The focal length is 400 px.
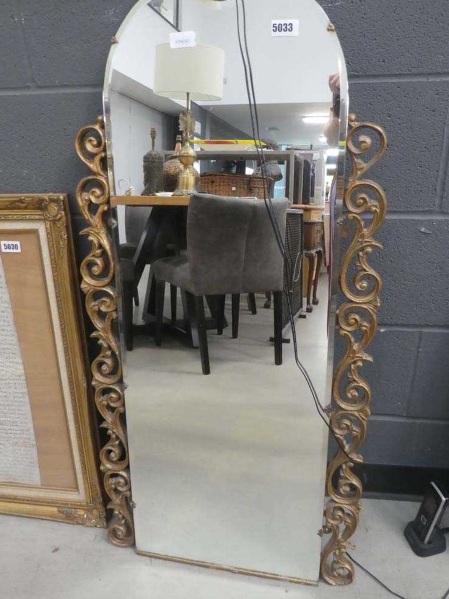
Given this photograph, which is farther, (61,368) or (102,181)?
(61,368)

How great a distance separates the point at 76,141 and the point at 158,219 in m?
0.22

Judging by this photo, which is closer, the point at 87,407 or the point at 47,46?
the point at 47,46

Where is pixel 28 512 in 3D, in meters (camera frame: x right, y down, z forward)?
(-0.53, 0.57, 1.11)

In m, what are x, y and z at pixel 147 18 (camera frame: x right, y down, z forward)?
(-0.15, -0.55, 0.76)

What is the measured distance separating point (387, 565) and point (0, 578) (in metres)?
0.90

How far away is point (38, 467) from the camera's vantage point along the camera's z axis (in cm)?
109

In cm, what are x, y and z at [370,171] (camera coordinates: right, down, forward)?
(32, -28, 87)

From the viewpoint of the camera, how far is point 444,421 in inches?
41.0

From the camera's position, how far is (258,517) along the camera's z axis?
0.98 meters

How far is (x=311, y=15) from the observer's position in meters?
0.72

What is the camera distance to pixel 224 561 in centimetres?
98

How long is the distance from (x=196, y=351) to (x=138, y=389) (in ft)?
0.53

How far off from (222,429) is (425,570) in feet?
1.86

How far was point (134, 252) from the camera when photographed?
87cm

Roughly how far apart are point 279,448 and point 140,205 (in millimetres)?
635

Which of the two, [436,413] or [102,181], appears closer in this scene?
[102,181]

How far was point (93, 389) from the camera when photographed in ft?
3.37

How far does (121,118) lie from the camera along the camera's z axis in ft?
2.65

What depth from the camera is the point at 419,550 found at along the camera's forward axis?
3.23 ft

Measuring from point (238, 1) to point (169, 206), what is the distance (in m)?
0.41
